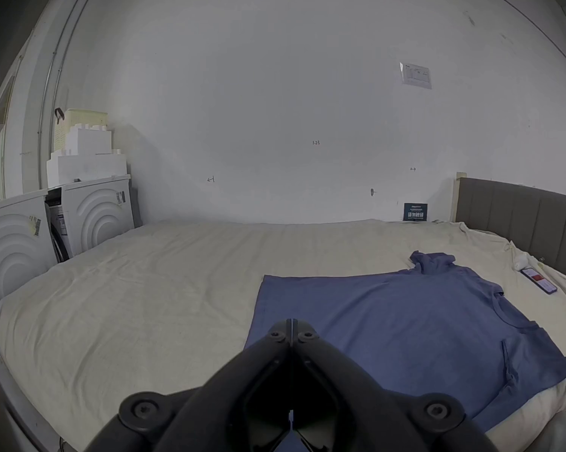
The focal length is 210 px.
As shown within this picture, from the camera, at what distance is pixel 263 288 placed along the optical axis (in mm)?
517

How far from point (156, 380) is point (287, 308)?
0.299m

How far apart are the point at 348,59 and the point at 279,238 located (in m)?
1.140

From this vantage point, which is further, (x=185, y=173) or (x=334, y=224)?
(x=185, y=173)

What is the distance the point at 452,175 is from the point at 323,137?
89.6 centimetres

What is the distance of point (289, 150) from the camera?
118.1cm

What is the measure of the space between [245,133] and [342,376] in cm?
129.2

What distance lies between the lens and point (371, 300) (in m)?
0.452

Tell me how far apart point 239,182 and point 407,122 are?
1.100 m

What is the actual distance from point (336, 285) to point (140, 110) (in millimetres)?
1678

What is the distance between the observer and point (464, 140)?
1017 millimetres

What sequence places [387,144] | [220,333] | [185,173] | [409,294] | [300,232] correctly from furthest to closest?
[185,173], [387,144], [300,232], [409,294], [220,333]

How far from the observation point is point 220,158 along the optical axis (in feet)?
4.034

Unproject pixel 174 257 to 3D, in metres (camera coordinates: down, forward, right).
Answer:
(0.112, 0.703, -0.390)

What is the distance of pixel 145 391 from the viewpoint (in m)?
0.214

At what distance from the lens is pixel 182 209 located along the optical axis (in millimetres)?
1336

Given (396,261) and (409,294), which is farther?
(396,261)

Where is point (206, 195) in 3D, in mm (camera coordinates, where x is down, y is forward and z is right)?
(-193, 1296, -487)

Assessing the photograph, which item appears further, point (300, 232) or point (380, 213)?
point (380, 213)

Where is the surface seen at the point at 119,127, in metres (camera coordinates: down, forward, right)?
(-0.758, 1.229, -1.266)

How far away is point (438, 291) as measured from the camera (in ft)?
1.456

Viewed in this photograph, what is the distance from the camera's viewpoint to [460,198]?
1.002m

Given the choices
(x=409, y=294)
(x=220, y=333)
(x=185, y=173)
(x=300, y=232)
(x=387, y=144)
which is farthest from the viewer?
(x=185, y=173)
